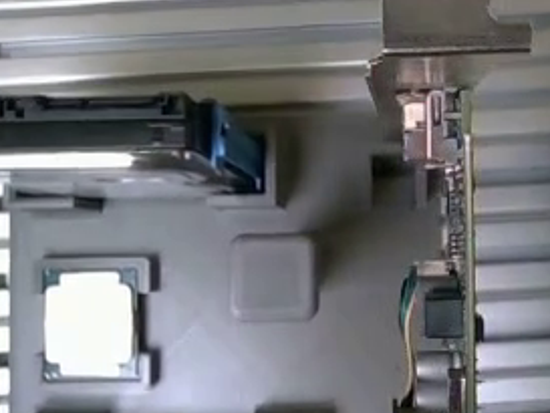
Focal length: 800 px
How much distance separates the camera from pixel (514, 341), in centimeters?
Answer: 39.5 cm
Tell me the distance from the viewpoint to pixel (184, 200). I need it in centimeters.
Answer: 40.9 cm
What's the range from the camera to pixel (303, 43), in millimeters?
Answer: 415 mm
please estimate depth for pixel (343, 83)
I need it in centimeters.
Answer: 41.1 cm
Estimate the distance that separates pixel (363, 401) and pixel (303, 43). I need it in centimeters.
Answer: 18.7 cm
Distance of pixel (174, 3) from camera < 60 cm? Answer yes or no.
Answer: yes
